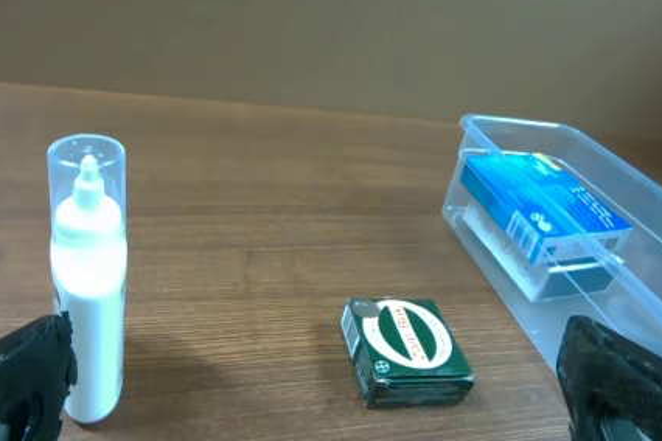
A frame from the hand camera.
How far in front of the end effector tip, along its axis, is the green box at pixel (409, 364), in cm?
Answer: 13.6cm from the fingertips.
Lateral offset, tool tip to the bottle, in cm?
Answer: About 9.1cm to the left, I think.
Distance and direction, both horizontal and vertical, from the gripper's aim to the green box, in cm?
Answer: About 5.1cm to the right and 15.6cm down.
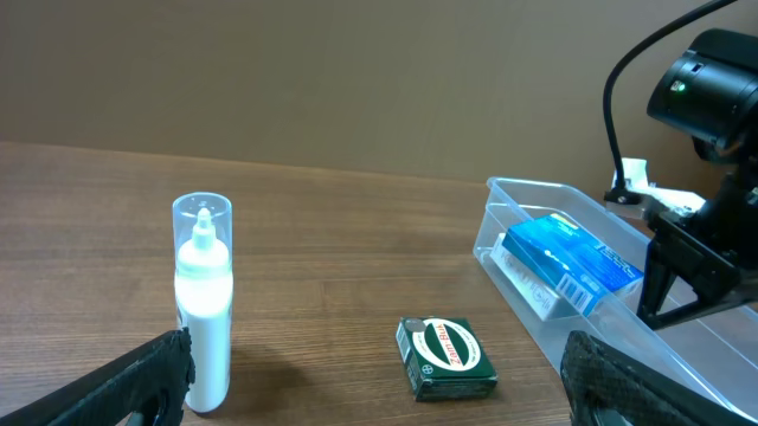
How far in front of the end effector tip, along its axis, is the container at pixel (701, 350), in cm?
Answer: 18.1cm from the fingertips.
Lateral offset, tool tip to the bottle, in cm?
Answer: About 9.1cm to the left, I think.
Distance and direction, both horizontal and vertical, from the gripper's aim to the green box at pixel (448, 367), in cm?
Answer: About 5.1cm to the right and 15.7cm down.
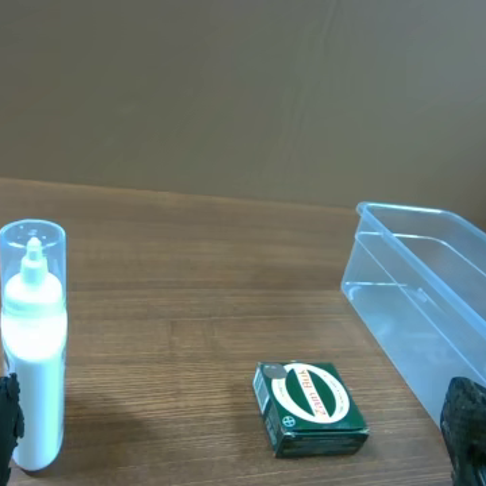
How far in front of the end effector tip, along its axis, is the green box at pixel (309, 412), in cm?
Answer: 14.2cm from the fingertips.
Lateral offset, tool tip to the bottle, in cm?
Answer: About 9.1cm to the left, I think.
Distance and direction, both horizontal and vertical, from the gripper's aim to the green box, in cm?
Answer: About 5.0cm to the right and 15.7cm down.
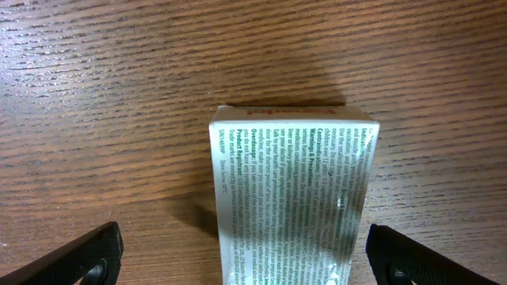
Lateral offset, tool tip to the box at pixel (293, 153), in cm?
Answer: About 1.3cm to the right, I think.
